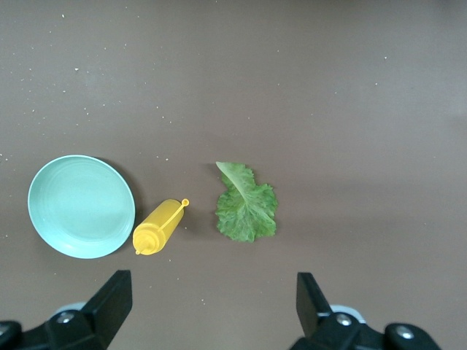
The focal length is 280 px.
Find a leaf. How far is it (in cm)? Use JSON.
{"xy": [246, 207], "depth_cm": 52.2}
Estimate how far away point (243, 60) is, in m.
0.491
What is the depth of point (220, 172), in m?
0.527
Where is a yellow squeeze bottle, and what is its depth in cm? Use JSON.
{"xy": [151, 235], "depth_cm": 39.1}
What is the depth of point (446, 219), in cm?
53.9
